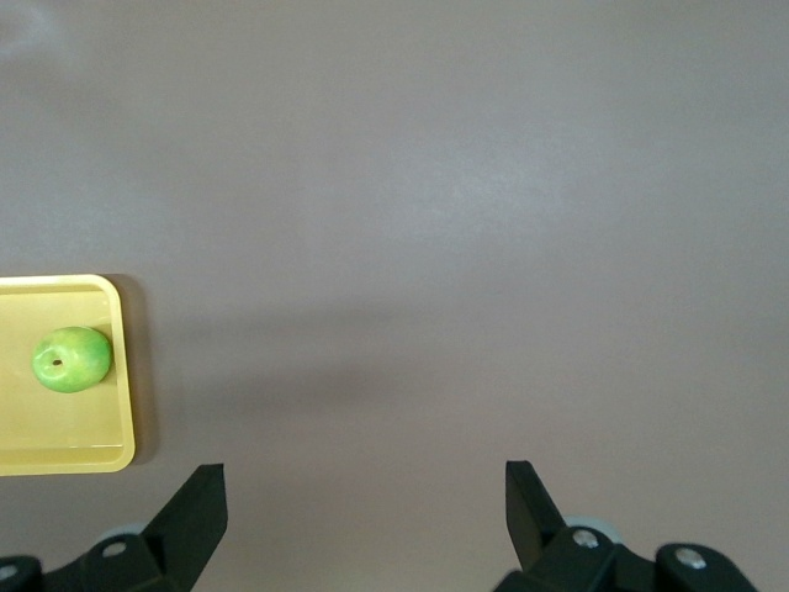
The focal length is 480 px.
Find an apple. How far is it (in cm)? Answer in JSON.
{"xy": [72, 360], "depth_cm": 56.8}
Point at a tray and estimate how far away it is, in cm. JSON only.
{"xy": [77, 433], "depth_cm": 64.9}
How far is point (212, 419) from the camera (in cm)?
64.5
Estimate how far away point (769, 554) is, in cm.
65.2
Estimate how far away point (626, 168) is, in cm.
59.6
